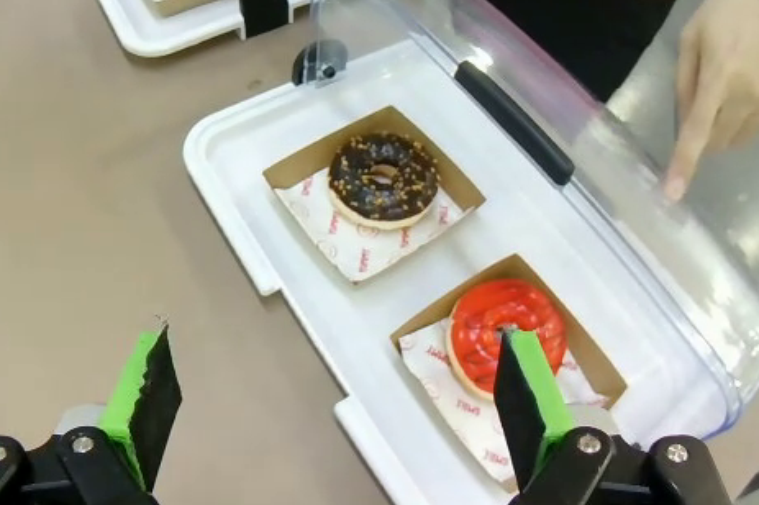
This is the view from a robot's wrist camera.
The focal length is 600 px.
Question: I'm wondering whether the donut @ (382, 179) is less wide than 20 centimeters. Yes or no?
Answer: yes

